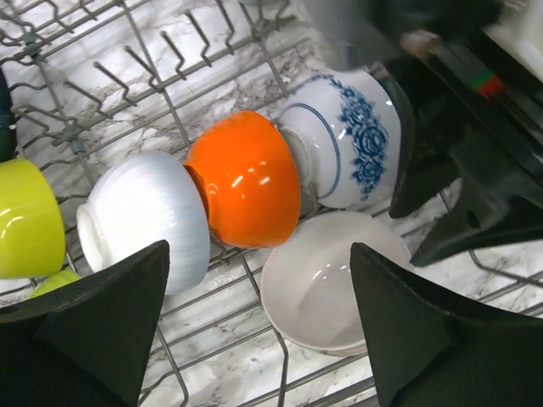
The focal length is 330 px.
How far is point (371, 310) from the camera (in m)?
0.117
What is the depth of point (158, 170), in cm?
23.6
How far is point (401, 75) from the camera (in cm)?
13.3
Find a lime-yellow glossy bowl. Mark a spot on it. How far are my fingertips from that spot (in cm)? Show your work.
Where the fingertips would meet: at (259, 249), depth: about 14.9 cm
Lime-yellow glossy bowl: at (32, 241), depth: about 26.7 cm
Ahead = object depth - fingertip depth = 26.7 - 14.9 = 11.8 cm
Right of the fingertips: about -18.9 cm
Down from the fingertips: about 0.8 cm
Distance = sqrt(ahead^2 + right^2 + down^2) = sqrt(11.8^2 + (-18.9)^2 + 0.8^2) = 22.3 cm
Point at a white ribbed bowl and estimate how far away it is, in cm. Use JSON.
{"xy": [144, 203], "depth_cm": 22.7}
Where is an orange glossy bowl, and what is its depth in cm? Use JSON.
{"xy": [240, 164], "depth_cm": 23.4}
